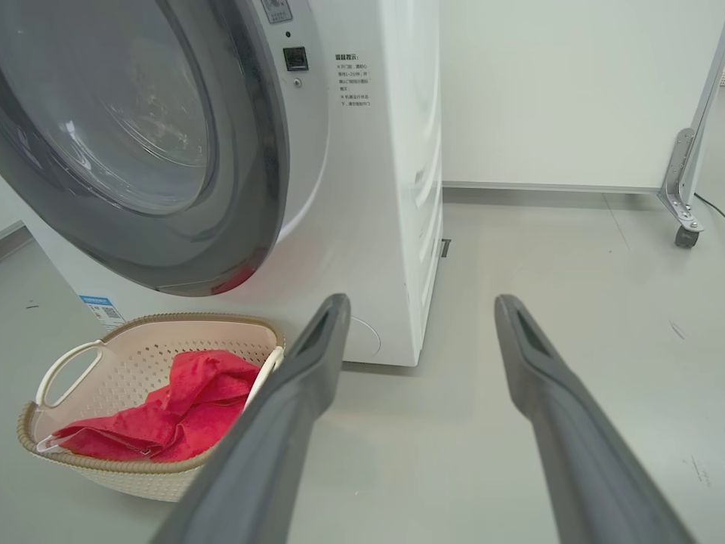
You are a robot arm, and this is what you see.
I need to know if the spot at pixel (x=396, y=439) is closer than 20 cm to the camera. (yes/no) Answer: no
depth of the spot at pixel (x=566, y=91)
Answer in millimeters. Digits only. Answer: 839
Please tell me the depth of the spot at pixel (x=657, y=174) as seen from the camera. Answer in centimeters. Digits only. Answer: 86.9
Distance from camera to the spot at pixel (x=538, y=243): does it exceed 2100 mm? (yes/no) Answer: no
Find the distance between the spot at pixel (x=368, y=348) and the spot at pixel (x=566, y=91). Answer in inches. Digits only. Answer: 30.0
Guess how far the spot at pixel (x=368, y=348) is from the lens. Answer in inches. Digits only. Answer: 23.4
